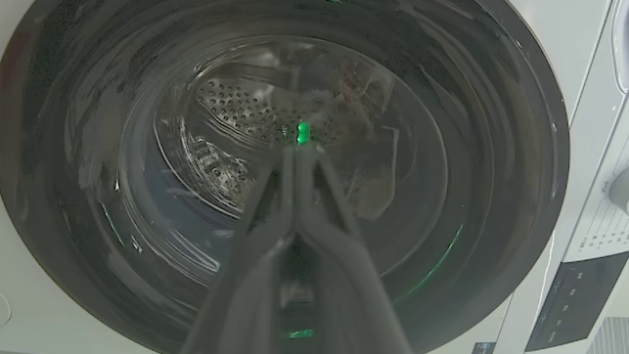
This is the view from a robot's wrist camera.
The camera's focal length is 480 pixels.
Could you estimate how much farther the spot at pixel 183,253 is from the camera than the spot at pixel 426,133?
The spot at pixel 183,253 is farther from the camera than the spot at pixel 426,133 by 101 millimeters.
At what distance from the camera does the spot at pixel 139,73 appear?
In camera coordinates, the spot at pixel 139,73 has a depth of 371 millimeters.
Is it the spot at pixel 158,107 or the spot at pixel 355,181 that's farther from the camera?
In this photo, of the spot at pixel 158,107 and the spot at pixel 355,181, the more distant one is the spot at pixel 355,181.
